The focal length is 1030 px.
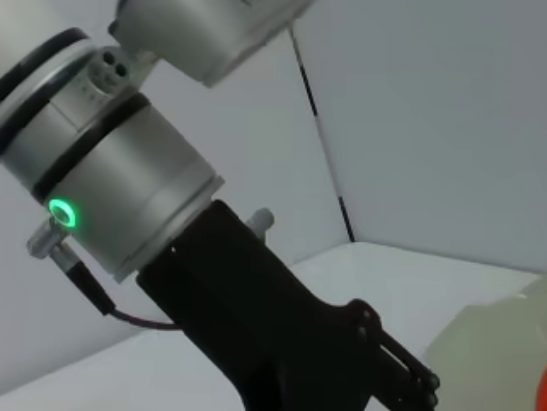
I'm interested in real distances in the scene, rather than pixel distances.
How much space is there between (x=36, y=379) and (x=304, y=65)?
37.9 cm

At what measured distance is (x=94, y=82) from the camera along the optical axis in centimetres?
38.0

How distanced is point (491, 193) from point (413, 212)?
0.417 feet

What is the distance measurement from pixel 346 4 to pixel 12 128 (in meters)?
0.56

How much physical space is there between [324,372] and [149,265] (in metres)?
0.08

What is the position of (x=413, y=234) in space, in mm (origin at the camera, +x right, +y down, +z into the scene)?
(127, 26, 940)

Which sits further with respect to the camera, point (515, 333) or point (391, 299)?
point (391, 299)

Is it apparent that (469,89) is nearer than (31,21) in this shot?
No

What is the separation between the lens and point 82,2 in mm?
911

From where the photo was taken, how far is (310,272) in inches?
38.73

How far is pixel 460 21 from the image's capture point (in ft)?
2.50

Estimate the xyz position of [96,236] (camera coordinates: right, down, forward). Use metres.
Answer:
(-0.065, 0.011, 0.386)

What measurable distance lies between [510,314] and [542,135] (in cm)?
17.4

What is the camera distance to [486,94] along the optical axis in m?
0.77

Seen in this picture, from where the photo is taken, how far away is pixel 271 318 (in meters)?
0.39

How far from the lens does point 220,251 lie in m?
0.39

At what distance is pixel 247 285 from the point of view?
38.6cm

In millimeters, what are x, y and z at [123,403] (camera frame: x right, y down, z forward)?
(-113, 149, 800)

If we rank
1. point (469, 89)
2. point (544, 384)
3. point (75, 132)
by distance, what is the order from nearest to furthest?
point (75, 132) → point (544, 384) → point (469, 89)

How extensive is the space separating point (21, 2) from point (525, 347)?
0.35 metres

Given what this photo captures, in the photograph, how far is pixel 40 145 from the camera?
379 millimetres

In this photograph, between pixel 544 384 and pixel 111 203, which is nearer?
pixel 111 203

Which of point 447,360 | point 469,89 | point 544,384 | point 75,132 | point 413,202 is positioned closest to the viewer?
point 75,132
